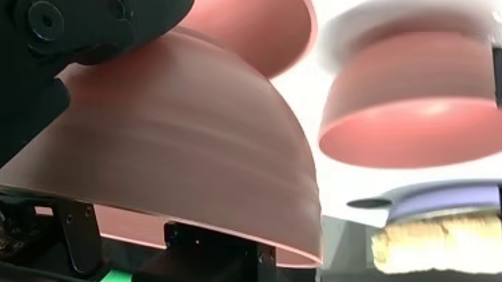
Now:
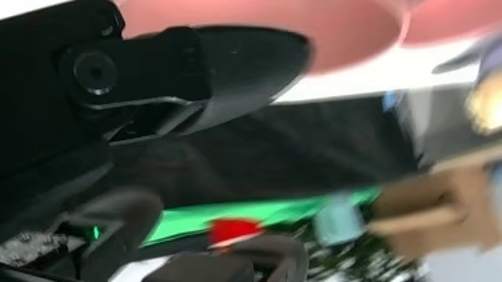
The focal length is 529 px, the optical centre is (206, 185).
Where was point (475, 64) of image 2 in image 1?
[386, 210]
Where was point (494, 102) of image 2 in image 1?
[395, 248]
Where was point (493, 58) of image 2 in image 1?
[403, 206]
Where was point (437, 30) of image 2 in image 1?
[361, 151]
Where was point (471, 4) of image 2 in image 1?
[396, 139]
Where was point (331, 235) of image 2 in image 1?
out of view
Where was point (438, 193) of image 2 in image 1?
out of view
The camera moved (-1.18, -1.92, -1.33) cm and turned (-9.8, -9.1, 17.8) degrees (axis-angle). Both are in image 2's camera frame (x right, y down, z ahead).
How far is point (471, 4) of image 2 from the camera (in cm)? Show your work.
In image 1: (396, 139)
Lens distortion: small
Without the rotation = (396, 139) rotated by (9.8, 9.1, -17.8) degrees = (465, -37)
Shift in y = -37 − 4 = -41 px
Pixels from centre = -37 − 185 = -222 px
Depth = (focal length × move down − pixels from centre × move ahead) / shift = (529 × (-1.92) − (-222) × (-1.33)) / (-41) = (-1015.68 − 295.26) / (-41) = -1310.94 / (-41) = 32.0 cm
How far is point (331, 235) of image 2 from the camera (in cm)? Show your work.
In image 1: out of view, so can't triangulate
Depth by eye ≈ 100.2 cm
